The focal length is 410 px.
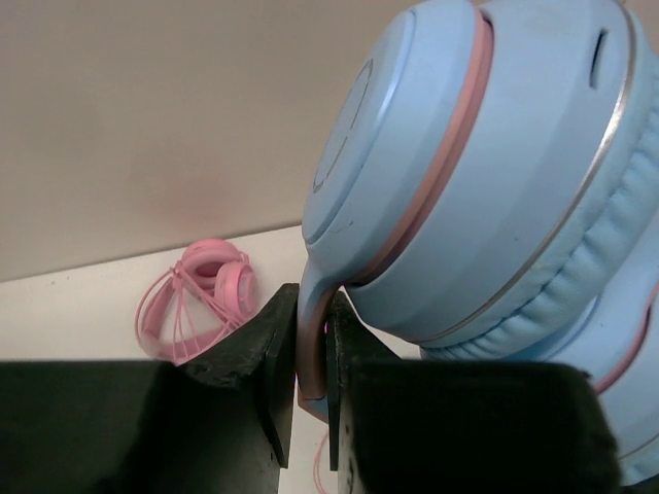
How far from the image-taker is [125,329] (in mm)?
669

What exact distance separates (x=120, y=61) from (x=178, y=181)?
210 mm

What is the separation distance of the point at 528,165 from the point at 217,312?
0.603 meters

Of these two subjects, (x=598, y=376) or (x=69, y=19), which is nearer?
(x=598, y=376)

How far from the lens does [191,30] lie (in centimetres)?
47.6

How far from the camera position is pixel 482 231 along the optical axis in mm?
87

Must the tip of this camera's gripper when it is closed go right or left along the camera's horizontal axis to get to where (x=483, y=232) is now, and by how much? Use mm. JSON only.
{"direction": "right", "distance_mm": 39}

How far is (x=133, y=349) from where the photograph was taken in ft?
2.137

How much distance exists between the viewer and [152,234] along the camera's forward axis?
0.728 meters

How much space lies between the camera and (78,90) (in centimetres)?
48.8

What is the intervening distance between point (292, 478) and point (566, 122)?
0.609m

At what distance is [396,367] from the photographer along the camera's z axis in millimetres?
35

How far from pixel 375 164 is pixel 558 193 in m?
0.039

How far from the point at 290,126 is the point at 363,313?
570mm

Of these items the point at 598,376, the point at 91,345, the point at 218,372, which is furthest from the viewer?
the point at 91,345

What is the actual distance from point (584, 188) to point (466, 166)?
0.024m

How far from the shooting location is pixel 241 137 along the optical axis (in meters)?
0.625

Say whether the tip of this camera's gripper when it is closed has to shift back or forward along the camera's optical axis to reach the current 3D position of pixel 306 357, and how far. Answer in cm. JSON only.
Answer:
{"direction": "back", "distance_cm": 2.8}

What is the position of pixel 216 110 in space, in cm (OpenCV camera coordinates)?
(-16.0, -19.9, 57.3)

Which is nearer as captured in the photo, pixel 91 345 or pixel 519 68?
pixel 519 68

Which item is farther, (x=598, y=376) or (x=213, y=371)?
(x=598, y=376)

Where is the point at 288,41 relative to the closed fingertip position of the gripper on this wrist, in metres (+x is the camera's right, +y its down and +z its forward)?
(-0.047, -0.290, 0.377)

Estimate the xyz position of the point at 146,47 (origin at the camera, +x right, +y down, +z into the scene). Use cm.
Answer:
(-21.7, -24.1, 47.5)

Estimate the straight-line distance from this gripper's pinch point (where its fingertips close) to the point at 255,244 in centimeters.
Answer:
67.4

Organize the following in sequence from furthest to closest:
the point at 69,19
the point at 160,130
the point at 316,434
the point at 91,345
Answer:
the point at 91,345
the point at 316,434
the point at 160,130
the point at 69,19

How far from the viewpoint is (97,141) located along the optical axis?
550 millimetres

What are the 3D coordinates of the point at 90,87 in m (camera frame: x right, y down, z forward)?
(-0.293, -0.200, 0.490)
